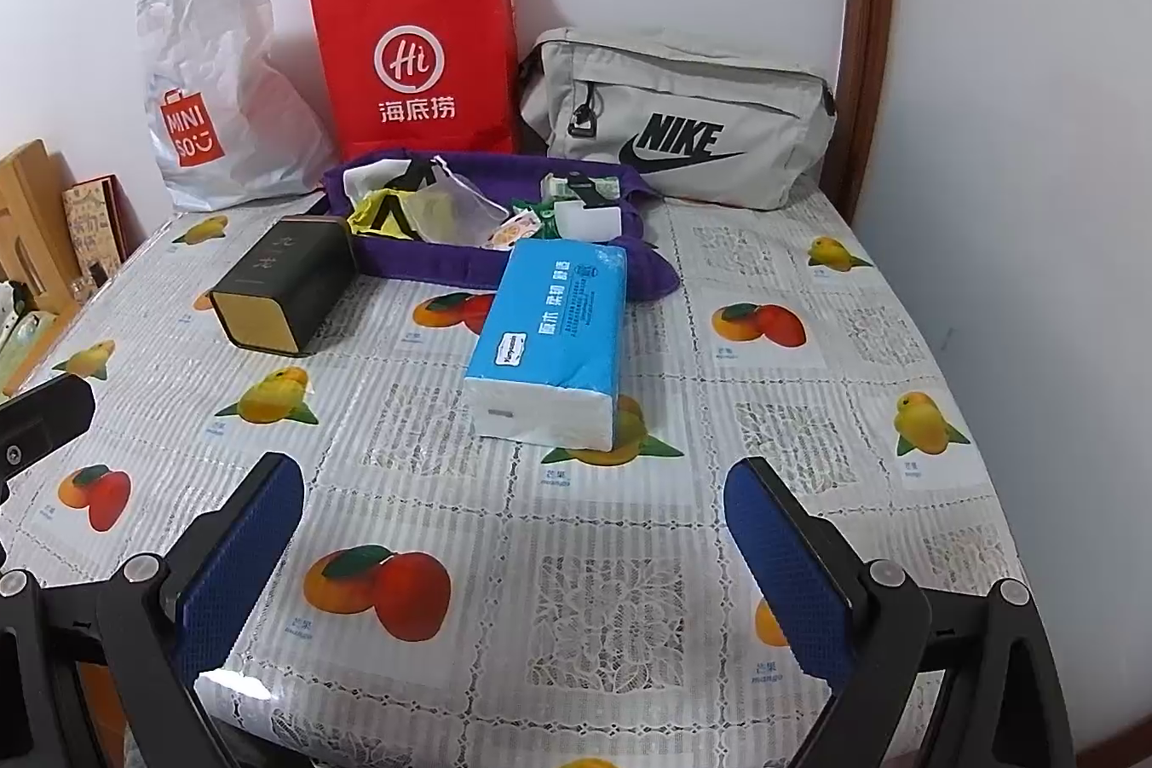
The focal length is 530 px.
How wide does the blue tissue pack measure, in cm? Leave out the unit.
Answer: 9
Say the depth of the grey Nike pouch. Answer in cm. Leave out the unit.
Answer: 52
Give me the range from the camera to the white plastic bag @ x=231, y=129. Answer in cm. Leave out the unit.
Answer: 53
